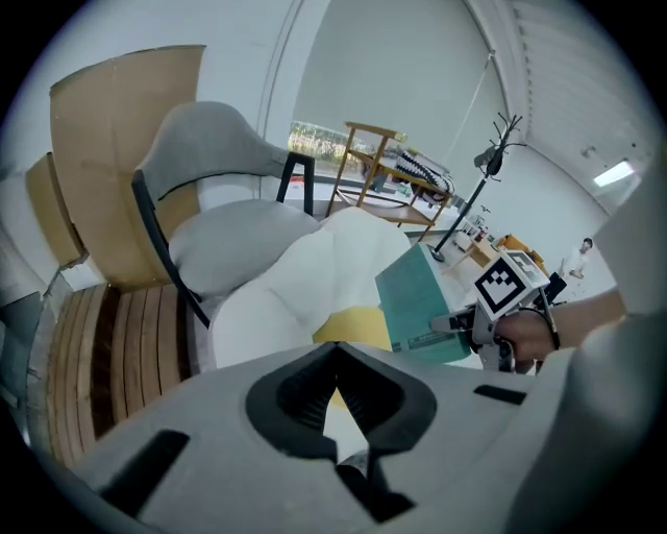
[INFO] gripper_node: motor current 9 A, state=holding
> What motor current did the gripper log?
9 A
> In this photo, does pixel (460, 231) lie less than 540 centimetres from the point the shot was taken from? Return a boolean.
True
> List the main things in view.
A grey padded chair, a wooden chair, a white cushioned seat, a teal box-like item, a coat stand, brown cardboard, wooden slats and a marker cube on someone's wrist.
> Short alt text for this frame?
Gripper view of a room with chairs
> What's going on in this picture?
A fisheye gripper camera looks over a white cushioned seat and chairs in a bright room, while an arm with a marker cube and a gripper device reaches in beside a teal item.
